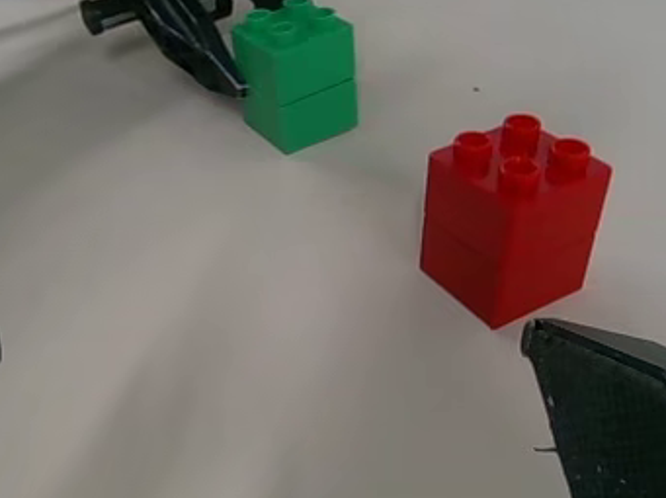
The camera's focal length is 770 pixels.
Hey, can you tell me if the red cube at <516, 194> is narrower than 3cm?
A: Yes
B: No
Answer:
B
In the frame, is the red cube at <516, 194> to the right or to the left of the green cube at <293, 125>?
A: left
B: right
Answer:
B
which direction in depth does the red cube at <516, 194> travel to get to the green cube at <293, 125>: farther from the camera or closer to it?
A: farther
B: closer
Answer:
A
